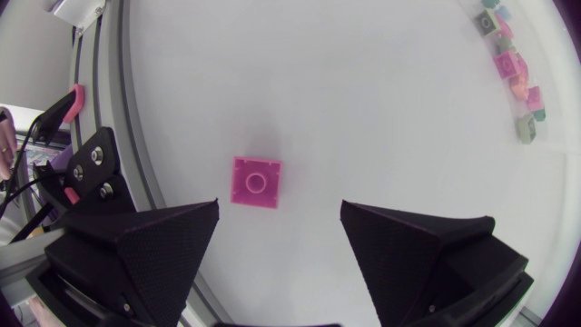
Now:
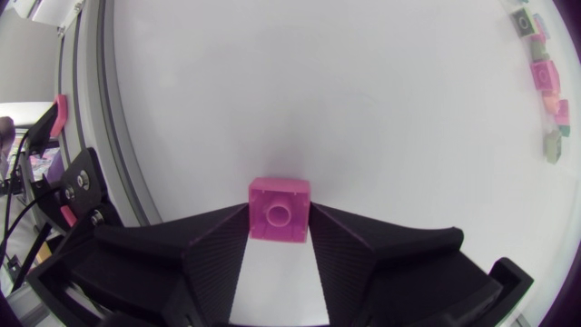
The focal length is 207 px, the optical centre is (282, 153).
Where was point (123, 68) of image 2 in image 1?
[138, 69]
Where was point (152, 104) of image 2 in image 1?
[165, 98]
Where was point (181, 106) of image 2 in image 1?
[192, 100]
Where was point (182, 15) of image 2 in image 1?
[194, 27]
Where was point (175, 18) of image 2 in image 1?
[189, 29]
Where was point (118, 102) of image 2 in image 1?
[133, 97]
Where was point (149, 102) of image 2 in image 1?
[163, 97]
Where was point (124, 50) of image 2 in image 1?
[140, 54]
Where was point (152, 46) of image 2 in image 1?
[168, 51]
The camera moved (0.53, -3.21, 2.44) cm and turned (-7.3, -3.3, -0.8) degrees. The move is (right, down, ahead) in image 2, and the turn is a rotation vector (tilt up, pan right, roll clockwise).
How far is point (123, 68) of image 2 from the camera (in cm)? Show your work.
Match in image 1: (138, 69)
Lens distortion: too large to triangulate
Depth by eye: about 12.9 cm
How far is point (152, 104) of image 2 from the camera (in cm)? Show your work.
Match in image 1: (165, 98)
Lens distortion: too large to triangulate
Depth by eye: about 12.9 cm
